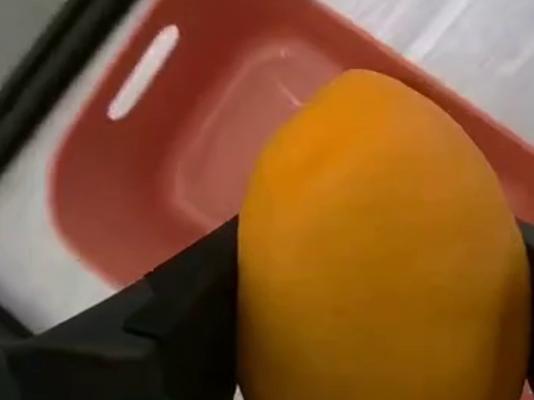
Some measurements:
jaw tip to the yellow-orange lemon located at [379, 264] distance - 4 centimetres
